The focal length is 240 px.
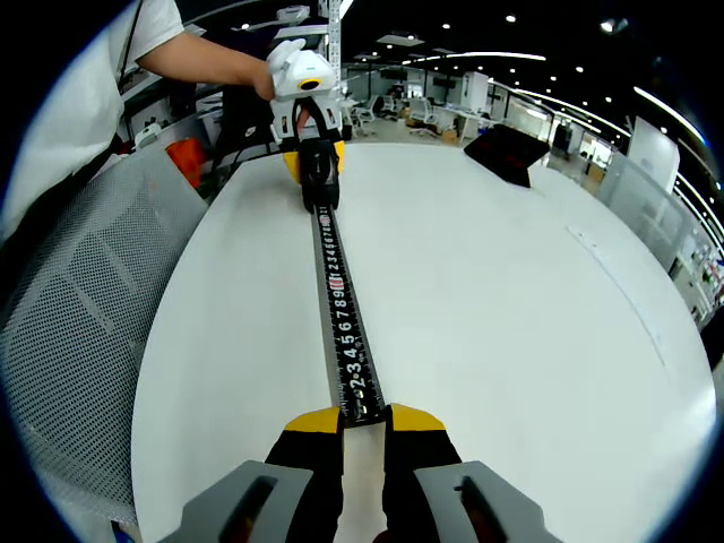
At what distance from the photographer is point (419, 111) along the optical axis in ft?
12.500

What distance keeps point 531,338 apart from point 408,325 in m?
0.106

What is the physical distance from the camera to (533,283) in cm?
20.2

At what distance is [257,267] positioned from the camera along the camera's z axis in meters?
0.210

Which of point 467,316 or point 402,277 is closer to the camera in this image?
point 467,316

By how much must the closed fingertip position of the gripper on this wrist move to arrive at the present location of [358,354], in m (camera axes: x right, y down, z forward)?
(-0.008, -0.022, 0.012)

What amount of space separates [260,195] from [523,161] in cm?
51.3

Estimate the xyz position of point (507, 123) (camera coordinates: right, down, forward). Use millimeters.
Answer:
(3202, -3678, 3722)

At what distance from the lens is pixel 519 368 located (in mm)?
142

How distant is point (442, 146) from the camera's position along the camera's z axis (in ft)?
1.838

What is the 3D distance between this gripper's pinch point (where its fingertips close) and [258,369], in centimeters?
7.7

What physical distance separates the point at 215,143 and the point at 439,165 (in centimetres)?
123.2

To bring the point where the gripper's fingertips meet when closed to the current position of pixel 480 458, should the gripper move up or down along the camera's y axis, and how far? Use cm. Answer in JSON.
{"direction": "down", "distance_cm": 4.0}

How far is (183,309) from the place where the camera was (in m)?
0.172

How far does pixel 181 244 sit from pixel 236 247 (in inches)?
4.60

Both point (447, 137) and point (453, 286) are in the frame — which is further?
point (447, 137)

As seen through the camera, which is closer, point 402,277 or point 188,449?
point 188,449

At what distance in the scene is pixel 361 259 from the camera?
217mm

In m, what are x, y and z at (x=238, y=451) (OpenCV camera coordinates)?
(-0.075, 0.097, 0.103)

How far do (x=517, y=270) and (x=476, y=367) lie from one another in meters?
0.129

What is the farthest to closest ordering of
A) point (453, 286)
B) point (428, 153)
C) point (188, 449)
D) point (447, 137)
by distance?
point (447, 137), point (428, 153), point (453, 286), point (188, 449)

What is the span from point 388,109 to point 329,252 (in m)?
5.581

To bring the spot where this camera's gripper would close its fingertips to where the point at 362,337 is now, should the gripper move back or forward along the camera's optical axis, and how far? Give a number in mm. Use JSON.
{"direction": "forward", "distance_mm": 23}

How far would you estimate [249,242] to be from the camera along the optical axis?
23.7cm

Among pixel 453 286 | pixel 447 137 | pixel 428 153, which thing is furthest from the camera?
pixel 447 137

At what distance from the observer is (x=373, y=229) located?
25.2 centimetres

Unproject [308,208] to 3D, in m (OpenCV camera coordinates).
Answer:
(-0.069, -0.097, 0.278)
